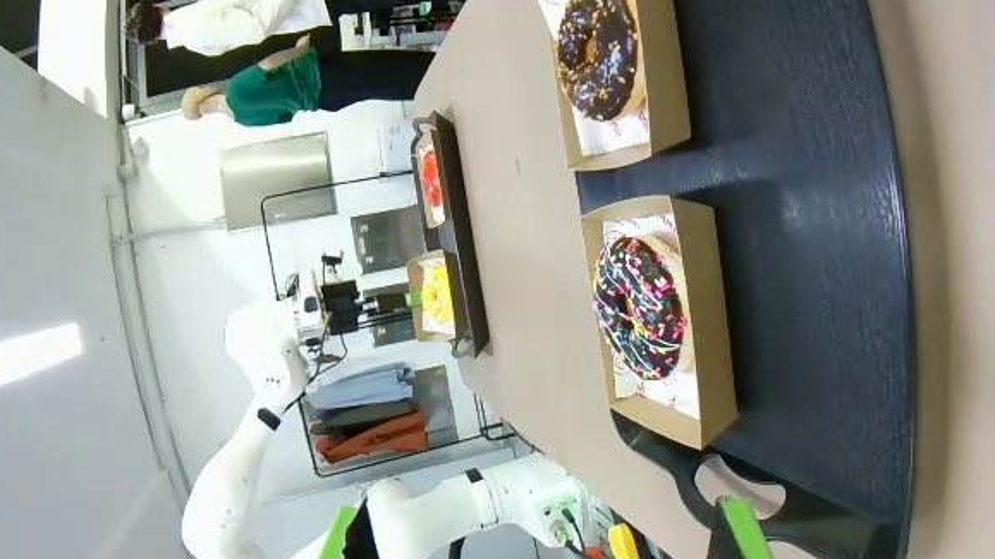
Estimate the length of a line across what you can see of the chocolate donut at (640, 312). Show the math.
Real span ≈ 9.0 cm
Edge pixels: (616, 240), (661, 377)
Span in the image = √((661 - 616)² + (377 - 240)²) = 144 px
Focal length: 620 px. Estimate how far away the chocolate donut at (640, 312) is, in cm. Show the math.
Depth = focal length · real span / span in the image = 620 · 9.0 / 144 = 38.8 cm
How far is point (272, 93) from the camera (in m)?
2.60
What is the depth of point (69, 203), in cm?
279.0
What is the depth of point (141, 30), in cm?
190.7
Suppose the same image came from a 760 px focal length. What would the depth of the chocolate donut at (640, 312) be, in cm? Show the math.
Depth = focal length · real span / span in the image = 760 · 9.0 / 144 = 47.5 cm
